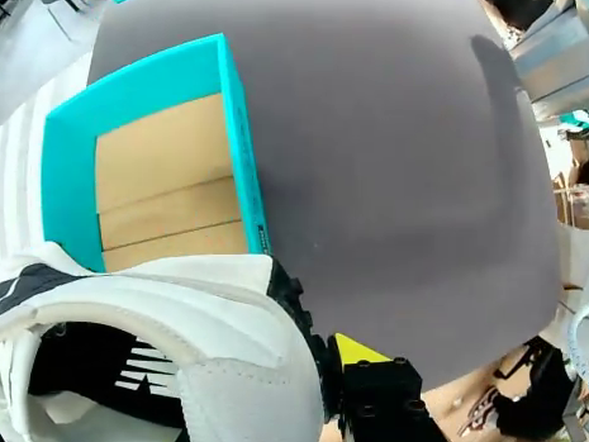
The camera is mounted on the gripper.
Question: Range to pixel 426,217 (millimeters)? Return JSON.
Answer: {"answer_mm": 393}

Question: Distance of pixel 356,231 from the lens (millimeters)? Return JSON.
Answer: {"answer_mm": 391}

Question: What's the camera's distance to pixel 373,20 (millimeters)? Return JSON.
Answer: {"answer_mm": 399}

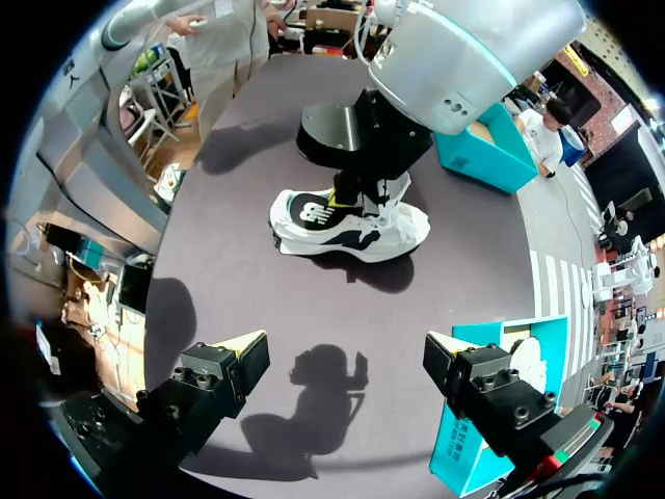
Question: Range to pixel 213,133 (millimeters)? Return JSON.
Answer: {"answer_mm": 445}

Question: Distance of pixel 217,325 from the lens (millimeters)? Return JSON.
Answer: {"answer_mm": 330}

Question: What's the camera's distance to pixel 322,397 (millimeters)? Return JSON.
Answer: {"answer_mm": 326}

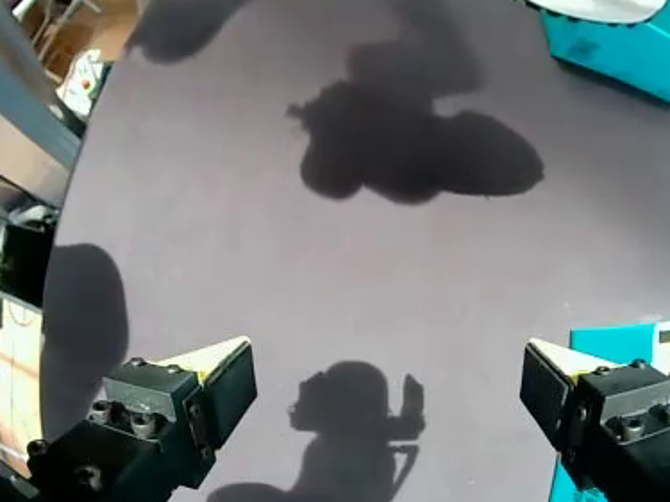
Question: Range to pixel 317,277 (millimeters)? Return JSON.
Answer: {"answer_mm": 387}

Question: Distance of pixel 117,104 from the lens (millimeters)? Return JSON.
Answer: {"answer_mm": 416}

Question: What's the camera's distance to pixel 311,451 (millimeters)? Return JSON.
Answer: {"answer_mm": 354}

